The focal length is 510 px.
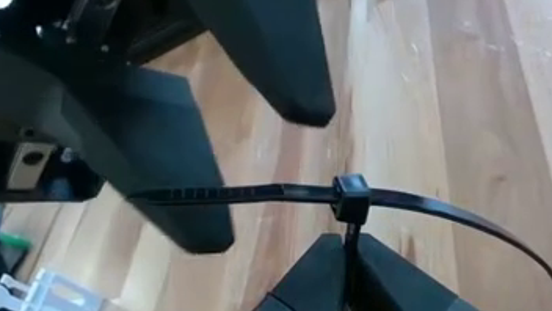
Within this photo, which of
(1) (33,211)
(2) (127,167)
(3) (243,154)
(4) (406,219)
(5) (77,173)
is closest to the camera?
(2) (127,167)

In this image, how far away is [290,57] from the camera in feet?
0.364

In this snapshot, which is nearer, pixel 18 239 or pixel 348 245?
pixel 348 245

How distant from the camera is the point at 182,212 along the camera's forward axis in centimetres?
12.6

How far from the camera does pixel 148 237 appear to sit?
362 mm

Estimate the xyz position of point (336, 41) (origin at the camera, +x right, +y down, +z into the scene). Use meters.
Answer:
(0.044, -0.082, 0.367)

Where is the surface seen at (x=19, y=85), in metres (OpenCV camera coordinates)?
(-0.073, -0.020, 0.148)

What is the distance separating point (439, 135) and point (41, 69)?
7.44 inches

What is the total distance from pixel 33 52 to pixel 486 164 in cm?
19.0

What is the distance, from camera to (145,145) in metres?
0.142

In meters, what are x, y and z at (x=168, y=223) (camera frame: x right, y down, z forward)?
(-0.026, 0.017, 0.126)

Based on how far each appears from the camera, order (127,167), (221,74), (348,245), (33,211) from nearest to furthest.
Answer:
(348,245) < (127,167) < (221,74) < (33,211)

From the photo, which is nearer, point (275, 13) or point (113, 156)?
point (275, 13)

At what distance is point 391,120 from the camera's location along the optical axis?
28.8 cm

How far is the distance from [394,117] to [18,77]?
198mm

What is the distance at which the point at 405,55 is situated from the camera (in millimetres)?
313

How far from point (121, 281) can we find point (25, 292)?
0.066m

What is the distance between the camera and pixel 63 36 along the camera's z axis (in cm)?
15.8

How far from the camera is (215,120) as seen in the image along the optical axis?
402 mm

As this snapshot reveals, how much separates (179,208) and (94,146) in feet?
0.112

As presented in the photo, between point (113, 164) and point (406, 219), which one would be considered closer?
point (113, 164)

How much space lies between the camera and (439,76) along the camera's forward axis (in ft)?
0.934

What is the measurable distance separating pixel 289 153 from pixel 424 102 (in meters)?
0.090
